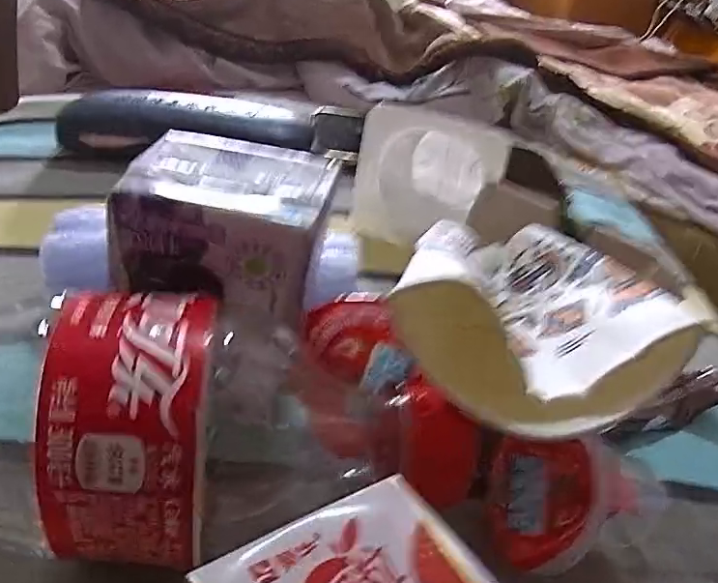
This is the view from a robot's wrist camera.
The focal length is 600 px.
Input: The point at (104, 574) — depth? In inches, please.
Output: 4.7 in
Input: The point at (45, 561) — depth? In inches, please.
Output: 4.7 in
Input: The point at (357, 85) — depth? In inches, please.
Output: 30.9 in
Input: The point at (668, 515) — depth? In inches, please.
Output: 6.5 in
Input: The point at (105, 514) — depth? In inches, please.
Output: 3.8 in
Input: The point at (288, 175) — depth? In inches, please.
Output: 5.8 in
